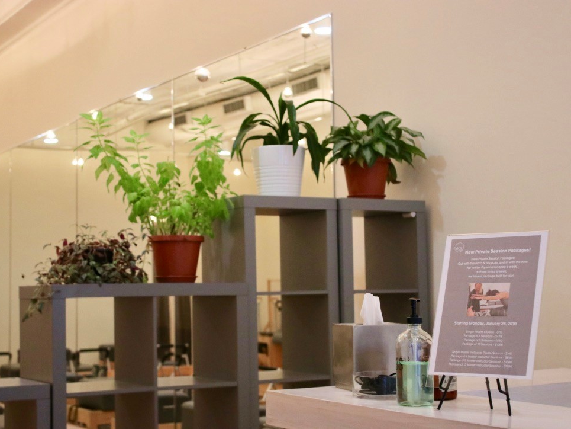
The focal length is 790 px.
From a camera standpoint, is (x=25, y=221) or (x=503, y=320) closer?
(x=503, y=320)

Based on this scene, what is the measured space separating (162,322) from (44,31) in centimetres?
381

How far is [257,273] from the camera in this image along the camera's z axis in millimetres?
4699

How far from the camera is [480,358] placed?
1508 millimetres

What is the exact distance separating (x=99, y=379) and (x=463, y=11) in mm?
4397

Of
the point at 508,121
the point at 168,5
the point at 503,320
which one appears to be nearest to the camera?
the point at 503,320

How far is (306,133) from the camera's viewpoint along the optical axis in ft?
12.3

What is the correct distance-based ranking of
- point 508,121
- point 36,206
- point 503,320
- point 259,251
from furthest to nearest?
point 36,206, point 259,251, point 508,121, point 503,320

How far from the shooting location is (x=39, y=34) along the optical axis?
7995mm

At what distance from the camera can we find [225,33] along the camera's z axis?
5.33 metres

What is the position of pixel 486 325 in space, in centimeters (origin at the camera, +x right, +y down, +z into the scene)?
(39, 22, 153)

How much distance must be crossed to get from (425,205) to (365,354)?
217 centimetres

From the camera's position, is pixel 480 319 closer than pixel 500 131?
Yes

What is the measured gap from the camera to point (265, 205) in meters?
3.53

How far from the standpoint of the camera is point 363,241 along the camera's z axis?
4250mm

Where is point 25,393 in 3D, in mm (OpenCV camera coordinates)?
(-997, 687, 3017)

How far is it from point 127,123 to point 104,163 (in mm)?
2957

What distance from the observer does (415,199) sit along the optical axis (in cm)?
401

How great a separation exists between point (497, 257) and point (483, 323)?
136 mm

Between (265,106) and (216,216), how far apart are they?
59.1 inches

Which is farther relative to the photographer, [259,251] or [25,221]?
[25,221]

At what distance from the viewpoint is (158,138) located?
5.84m

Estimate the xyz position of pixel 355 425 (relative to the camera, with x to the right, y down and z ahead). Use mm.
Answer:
(150, 452, 1682)
